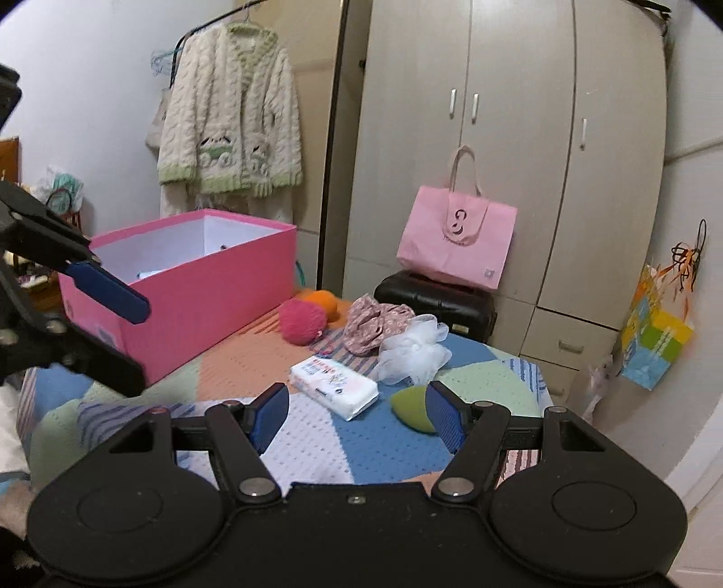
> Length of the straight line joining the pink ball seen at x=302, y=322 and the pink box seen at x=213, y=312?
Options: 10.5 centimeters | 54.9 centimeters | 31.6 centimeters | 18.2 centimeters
10.5 centimeters
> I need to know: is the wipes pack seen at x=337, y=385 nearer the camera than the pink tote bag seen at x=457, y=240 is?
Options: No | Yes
Yes
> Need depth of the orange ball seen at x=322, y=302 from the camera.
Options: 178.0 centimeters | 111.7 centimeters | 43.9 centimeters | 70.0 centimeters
43.9 centimeters
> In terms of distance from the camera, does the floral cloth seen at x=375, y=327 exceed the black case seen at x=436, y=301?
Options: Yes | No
No
